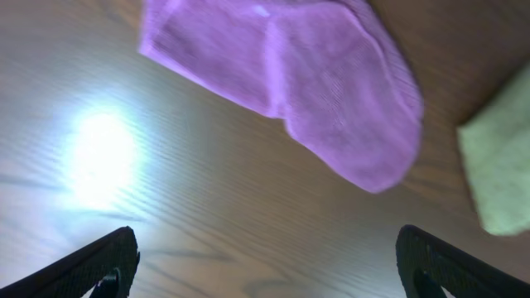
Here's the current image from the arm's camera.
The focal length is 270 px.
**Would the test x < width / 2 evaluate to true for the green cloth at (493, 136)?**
No

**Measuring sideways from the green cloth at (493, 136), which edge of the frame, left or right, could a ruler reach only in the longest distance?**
Left

